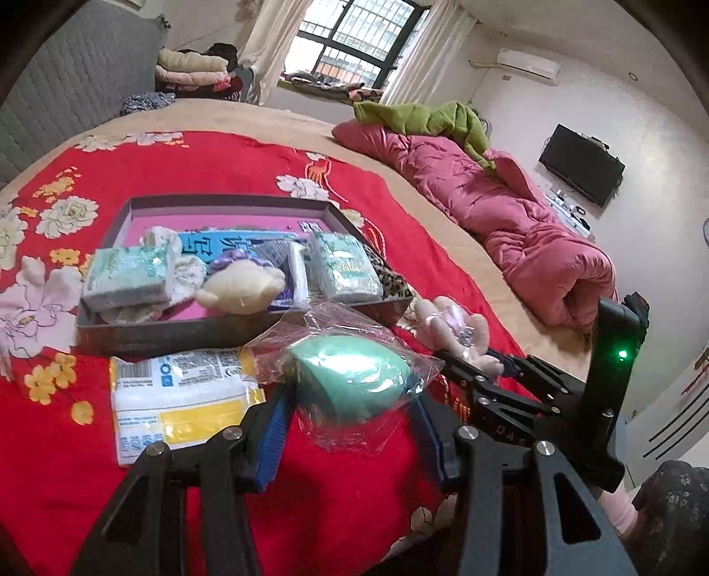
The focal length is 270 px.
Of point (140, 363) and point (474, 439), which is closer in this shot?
point (474, 439)

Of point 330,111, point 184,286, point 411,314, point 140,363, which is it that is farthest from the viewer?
point 330,111

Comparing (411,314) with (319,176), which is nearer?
(411,314)

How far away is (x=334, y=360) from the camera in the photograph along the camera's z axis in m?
0.096

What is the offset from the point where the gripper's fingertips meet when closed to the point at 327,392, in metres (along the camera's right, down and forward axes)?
(-0.008, -0.006, -0.040)

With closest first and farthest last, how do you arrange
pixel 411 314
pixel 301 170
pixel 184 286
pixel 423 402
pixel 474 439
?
pixel 474 439 → pixel 423 402 → pixel 184 286 → pixel 411 314 → pixel 301 170

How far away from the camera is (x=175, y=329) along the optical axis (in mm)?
157

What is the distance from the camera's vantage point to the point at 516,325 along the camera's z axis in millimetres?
444

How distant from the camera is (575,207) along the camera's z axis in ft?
5.111

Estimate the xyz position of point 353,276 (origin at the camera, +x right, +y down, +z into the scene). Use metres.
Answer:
(0.002, -0.030, 0.239)

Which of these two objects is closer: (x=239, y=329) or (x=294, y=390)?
(x=294, y=390)

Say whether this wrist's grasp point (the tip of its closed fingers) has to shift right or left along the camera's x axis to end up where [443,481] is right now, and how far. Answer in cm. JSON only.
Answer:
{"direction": "right", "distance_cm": 2.6}

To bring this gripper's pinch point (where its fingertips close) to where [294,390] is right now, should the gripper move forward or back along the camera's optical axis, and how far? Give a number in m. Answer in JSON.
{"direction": "back", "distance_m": 0.030}

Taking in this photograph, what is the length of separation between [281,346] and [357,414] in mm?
40

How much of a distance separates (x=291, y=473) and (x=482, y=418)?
0.414ft

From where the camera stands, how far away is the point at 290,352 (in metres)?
0.099

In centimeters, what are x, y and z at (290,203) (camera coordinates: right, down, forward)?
(-9.1, -15.8, 37.5)

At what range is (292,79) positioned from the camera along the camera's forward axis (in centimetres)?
202.0

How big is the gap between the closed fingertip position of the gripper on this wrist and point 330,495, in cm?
9.1

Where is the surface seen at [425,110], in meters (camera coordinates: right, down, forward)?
(0.325, -0.875, 0.930)

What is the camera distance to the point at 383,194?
2.014 feet

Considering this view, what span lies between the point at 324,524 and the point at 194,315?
0.187m

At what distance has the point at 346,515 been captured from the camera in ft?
0.469

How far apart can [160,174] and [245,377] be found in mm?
406

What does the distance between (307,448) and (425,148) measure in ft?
3.559

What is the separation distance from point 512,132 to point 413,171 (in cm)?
234.1

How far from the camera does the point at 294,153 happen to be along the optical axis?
0.583 m
